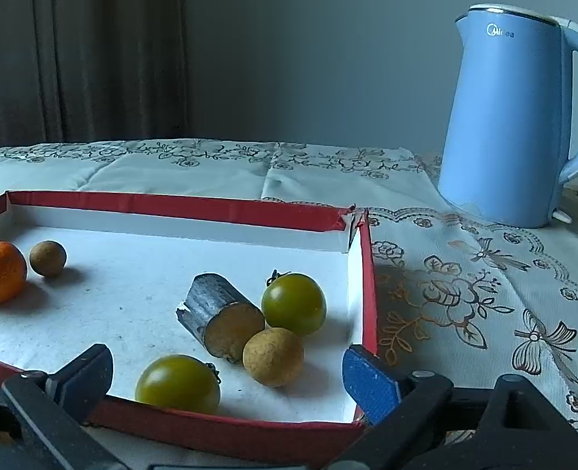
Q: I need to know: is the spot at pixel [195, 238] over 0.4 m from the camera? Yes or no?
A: No
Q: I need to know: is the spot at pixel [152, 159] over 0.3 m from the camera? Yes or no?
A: Yes
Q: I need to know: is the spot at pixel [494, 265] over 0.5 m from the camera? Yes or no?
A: No
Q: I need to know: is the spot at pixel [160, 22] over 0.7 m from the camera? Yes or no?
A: Yes
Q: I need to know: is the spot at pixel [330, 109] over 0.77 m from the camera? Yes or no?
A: Yes
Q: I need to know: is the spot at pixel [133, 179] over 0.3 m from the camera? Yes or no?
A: Yes
